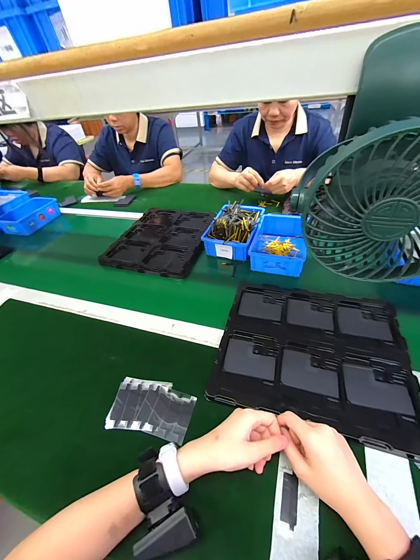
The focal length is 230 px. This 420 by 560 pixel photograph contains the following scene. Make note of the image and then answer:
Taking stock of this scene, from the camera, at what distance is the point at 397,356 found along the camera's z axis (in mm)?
410

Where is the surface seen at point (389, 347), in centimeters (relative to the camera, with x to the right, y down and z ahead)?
(32.7, 12.3, 42.5)

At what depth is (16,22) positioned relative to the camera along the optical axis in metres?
0.39

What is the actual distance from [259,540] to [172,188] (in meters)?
1.12

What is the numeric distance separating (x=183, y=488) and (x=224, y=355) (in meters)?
0.20

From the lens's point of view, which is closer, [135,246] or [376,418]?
[376,418]

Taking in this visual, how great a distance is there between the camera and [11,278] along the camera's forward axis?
2.581 ft

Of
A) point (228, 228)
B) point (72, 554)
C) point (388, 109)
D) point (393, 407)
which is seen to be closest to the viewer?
point (388, 109)

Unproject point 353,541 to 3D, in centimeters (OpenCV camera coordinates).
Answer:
(15.9, 28.9, 25.9)

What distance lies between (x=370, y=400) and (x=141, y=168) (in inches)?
51.41

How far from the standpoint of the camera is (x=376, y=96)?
0.19 m

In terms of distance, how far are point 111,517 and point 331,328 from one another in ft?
1.46

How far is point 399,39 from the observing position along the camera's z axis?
16.5 centimetres

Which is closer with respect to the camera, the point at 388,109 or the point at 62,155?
the point at 388,109

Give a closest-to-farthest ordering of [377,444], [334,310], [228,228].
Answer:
[377,444] → [334,310] → [228,228]

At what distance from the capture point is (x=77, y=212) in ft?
3.42

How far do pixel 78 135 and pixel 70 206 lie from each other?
144.8cm

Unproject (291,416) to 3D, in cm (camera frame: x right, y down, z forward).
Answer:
(11.3, 19.0, 32.6)

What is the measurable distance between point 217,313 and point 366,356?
388 millimetres

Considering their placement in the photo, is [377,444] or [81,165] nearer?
[377,444]

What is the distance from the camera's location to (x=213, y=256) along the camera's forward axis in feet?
2.28

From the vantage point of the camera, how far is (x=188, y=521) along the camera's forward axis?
267 millimetres

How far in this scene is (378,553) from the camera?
0.23m
